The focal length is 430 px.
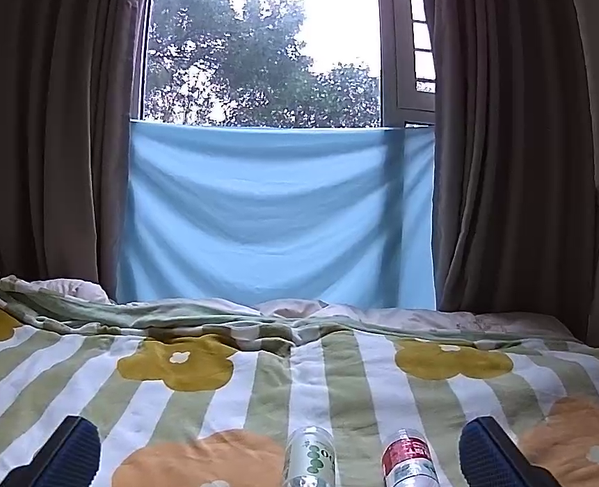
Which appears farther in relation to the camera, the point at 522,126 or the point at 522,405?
the point at 522,126

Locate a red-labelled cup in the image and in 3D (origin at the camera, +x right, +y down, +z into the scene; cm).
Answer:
[410,474], at (12.4, 24.5, 40.4)

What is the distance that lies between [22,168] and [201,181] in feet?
2.07

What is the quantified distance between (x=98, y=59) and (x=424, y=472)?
4.500ft

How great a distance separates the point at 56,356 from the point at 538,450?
91.2 cm

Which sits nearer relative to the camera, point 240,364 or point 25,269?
point 240,364

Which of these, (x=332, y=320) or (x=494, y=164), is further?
(x=494, y=164)

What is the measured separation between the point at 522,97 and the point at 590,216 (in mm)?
433

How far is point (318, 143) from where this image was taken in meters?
1.40

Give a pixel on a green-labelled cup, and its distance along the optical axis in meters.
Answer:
[309, 472], 0.413 meters

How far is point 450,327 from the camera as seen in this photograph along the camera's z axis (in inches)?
42.43

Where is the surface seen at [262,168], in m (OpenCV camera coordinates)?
(-0.120, -0.249, 1.404)

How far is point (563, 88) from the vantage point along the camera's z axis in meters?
1.17

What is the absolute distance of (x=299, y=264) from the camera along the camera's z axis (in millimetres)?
1423

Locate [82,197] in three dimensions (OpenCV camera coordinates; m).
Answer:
(-0.655, -0.155, 1.182)

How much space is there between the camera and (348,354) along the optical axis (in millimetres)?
829

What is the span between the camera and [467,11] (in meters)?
1.16

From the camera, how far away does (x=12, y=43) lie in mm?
1133

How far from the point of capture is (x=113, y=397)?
665 mm
